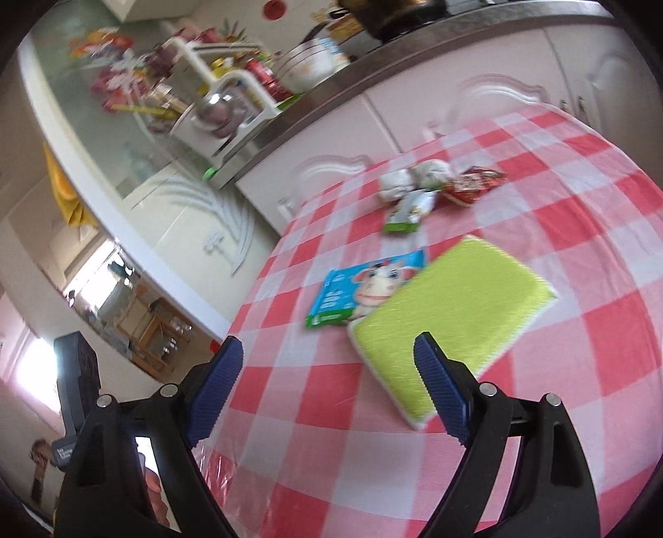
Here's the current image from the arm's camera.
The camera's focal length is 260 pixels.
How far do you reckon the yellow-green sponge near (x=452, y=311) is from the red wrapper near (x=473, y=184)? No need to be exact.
16 centimeters

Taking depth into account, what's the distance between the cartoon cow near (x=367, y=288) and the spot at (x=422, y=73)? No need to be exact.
40 centimeters

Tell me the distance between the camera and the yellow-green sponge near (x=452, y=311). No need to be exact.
14 centimeters

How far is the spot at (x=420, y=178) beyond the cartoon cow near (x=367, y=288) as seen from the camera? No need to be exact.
5 centimeters

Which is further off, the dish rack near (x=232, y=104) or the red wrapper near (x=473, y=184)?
the dish rack

